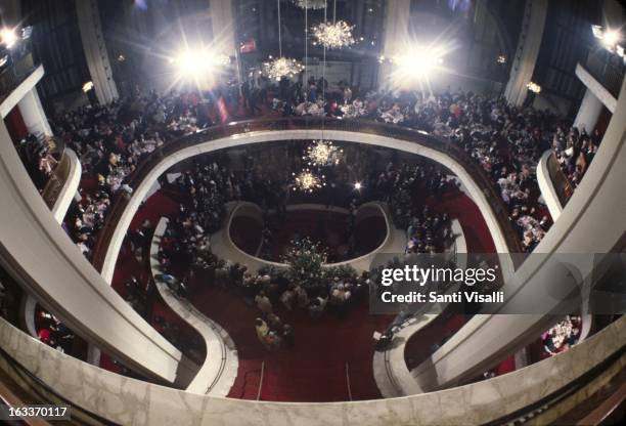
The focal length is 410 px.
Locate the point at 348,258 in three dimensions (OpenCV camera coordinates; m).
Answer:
(1.19, 1.54, 13.97)

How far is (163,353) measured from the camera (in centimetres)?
864

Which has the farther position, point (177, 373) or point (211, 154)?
point (211, 154)

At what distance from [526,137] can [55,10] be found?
1528 centimetres

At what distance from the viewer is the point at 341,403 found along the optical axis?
298cm

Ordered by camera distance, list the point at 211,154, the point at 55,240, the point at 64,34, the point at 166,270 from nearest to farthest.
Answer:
the point at 55,240 < the point at 166,270 < the point at 64,34 < the point at 211,154

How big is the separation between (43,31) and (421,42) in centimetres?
1296

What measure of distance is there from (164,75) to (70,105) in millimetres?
3790

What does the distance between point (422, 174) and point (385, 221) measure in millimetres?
2257

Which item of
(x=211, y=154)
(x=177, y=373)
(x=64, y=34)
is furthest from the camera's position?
(x=211, y=154)

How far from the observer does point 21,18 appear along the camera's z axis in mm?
12062

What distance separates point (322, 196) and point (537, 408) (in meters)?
14.0

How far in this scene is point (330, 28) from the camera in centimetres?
1136

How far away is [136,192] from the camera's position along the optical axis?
1170 cm

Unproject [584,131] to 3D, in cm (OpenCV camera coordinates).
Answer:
(703, -211, 1073)

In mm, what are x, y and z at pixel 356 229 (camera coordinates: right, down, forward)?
(1598, 621, 15227)

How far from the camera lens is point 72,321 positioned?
5734 mm

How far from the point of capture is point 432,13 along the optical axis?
15242 millimetres

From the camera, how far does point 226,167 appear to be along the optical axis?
54.9ft

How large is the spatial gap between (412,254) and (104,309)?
812 centimetres

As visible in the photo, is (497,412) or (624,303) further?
(624,303)

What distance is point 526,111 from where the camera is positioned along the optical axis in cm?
1368

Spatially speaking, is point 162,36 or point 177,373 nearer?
point 177,373
